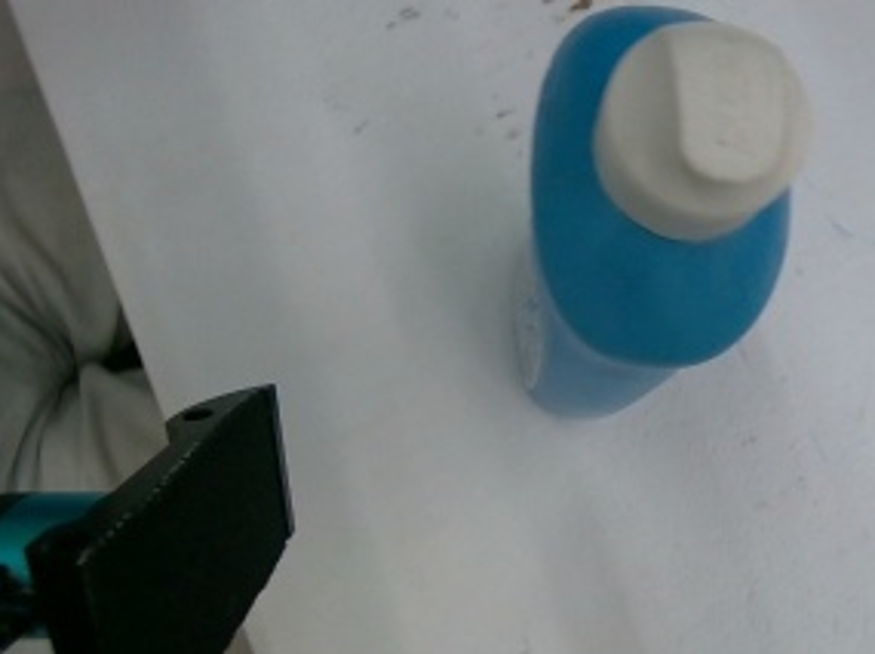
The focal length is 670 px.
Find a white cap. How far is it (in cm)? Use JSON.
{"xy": [704, 118], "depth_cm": 9.5}
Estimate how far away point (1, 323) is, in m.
0.395
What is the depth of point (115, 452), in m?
0.390
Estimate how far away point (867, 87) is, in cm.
31.1
